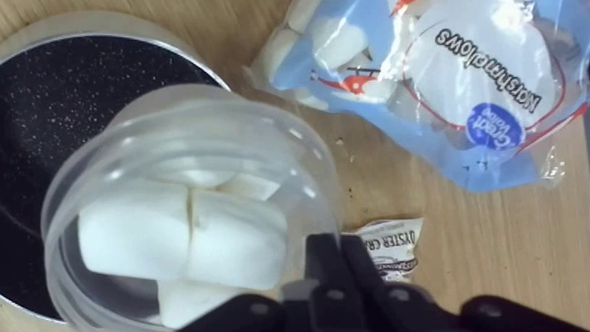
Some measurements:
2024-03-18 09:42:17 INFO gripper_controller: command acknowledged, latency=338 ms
**Now find how far the spot at [59, 70] is from the spot at [548, 85]. (Unit: centimeters) Return JSON.**
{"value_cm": 27.8}

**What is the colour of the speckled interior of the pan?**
The speckled interior of the pan is black.

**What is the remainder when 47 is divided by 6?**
The remainder is 5.

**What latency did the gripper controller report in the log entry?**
The reported latency was 338 ms.

**depth of the small cracker packet at [393, 244]
(Unit: centimeters) Return JSON.**
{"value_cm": 42.9}

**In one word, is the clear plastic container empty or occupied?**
Occupied

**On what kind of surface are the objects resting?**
A light wooden surface

